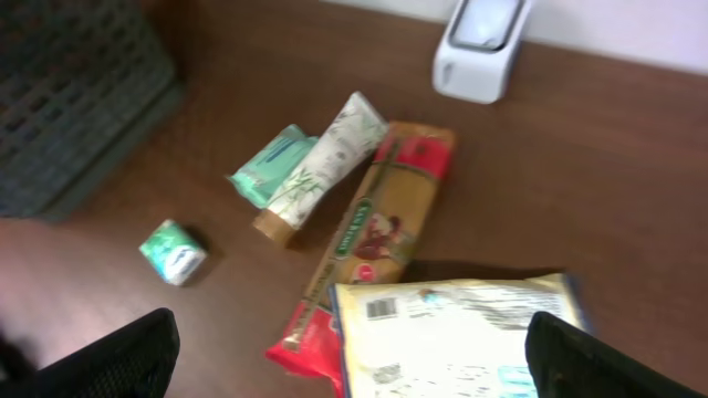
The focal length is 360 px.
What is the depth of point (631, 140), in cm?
40.3
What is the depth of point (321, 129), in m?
0.528
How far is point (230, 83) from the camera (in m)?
0.642
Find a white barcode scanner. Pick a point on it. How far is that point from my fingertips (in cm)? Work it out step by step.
Where the fingertips would meet: pixel (350, 329), depth ≈ 9.5 cm
White barcode scanner: pixel (478, 48), depth ≈ 44.1 cm
Forward = object depth − fingertip depth = 44.1 − 9.5 = 34.6 cm
Right of the fingertips ≈ 15.8 cm
Down from the fingertips ≈ -22.0 cm
Distance = √(forward² + right² + down²) = √(34.6² + 15.8² + (-22.0)²) = 43.9 cm
